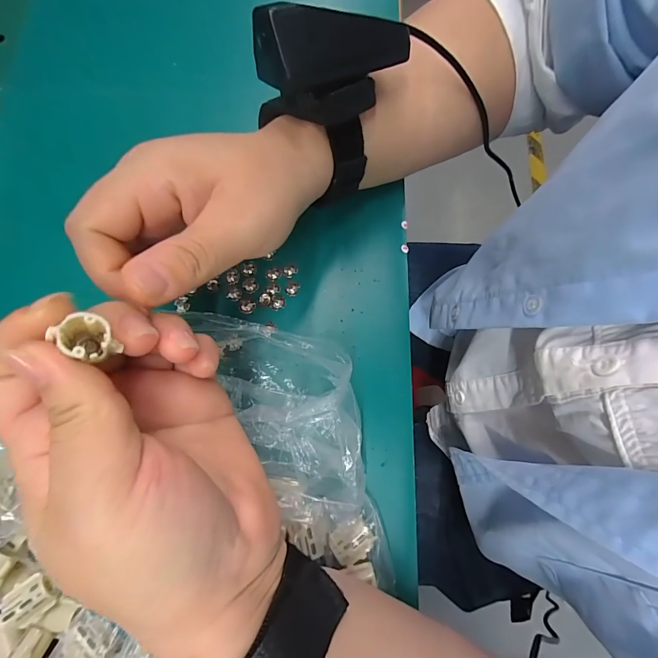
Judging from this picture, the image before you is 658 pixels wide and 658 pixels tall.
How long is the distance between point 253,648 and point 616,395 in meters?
0.174

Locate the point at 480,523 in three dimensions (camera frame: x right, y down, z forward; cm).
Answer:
(11.1, 14.3, 26.7)

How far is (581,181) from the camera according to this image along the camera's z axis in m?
0.180

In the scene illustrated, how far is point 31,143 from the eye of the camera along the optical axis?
65.1 centimetres

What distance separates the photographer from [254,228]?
157 mm

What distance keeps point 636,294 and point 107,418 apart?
0.211 metres

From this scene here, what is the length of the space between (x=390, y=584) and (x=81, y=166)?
0.867 meters

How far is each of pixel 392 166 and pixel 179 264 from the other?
0.155 m

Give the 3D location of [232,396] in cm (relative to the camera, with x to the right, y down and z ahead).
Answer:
(-5.5, 3.8, 20.4)

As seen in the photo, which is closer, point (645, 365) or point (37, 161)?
point (645, 365)

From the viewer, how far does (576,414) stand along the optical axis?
7.13 inches

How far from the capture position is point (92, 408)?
11.0cm

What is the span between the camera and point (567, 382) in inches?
7.00

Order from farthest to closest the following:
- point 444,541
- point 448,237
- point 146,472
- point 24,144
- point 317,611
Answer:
point 448,237 > point 24,144 > point 444,541 > point 317,611 > point 146,472

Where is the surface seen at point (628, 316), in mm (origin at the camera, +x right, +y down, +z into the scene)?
(132, -5, 160)

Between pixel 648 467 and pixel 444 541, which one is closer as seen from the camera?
pixel 648 467

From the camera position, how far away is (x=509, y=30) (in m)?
0.220

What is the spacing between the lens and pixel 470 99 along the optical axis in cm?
22.1

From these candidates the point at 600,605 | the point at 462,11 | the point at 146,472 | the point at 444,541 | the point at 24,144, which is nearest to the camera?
the point at 146,472

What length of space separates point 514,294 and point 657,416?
0.320 feet

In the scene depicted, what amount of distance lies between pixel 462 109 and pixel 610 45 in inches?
3.06

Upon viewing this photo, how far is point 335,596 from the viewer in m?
0.141

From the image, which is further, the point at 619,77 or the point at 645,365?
the point at 619,77
